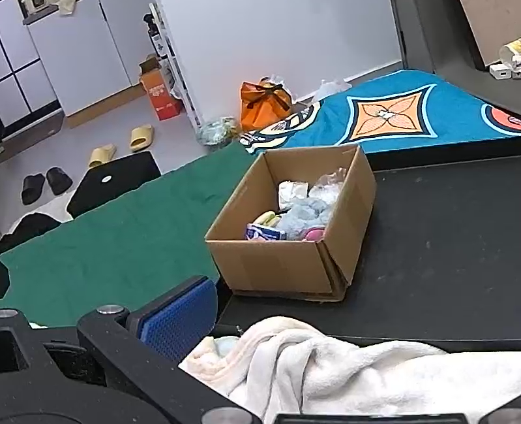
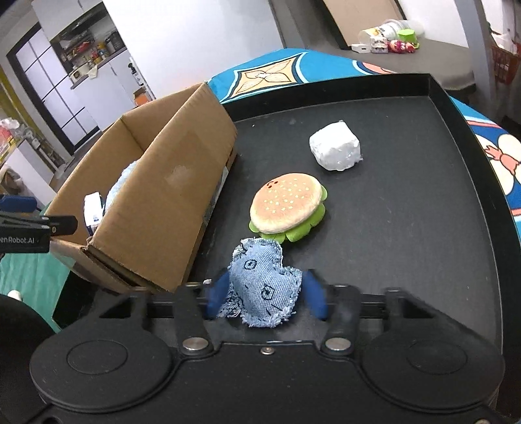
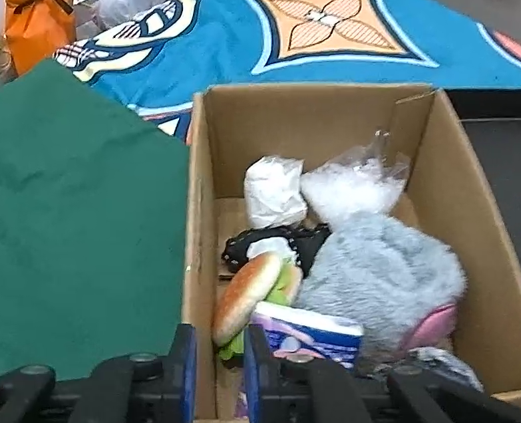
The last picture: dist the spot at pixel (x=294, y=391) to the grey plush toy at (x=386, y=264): 15.5 centimeters
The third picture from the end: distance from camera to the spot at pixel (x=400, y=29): 196.2 centimeters
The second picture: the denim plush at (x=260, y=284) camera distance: 14.7 centimeters
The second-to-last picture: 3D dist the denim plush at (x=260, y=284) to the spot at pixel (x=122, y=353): 10.7 centimeters
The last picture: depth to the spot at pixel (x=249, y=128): 31.4 centimeters
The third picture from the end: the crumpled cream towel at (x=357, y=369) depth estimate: 41.0 centimeters
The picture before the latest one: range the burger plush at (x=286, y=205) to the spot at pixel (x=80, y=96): 284.8 centimeters
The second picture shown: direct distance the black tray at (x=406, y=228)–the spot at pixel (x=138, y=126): 33.0 centimeters
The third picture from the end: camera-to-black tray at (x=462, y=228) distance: 58.1 centimeters
